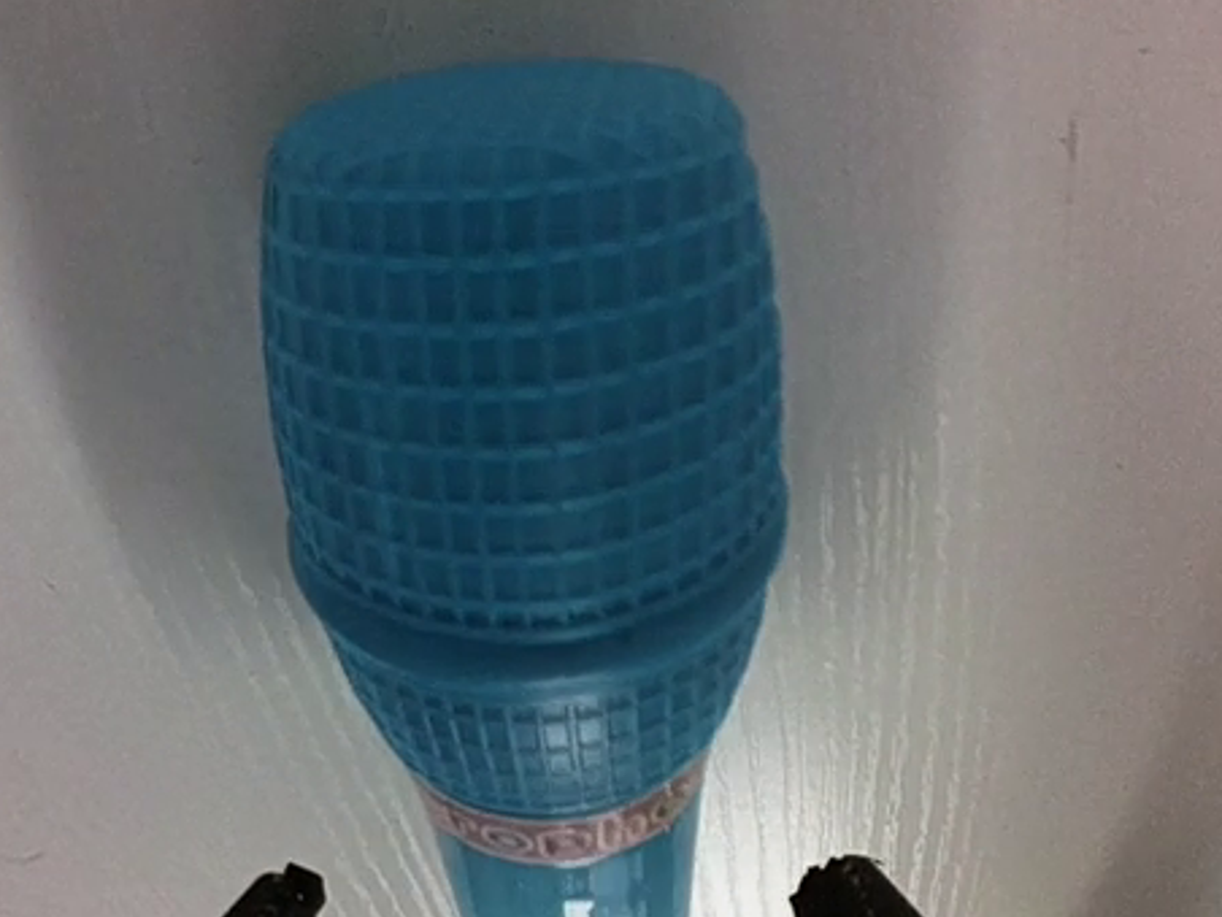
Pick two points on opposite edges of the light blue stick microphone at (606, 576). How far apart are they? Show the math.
Actual size ≈ 3.9 cm
Edge pixels: (305, 590), (772, 569)
Size in the image = sqrt((772 - 305)^2 + (590 - 569)^2) = 467 px
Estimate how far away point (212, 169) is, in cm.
9.1
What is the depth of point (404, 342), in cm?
6.1
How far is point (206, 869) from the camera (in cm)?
15.3
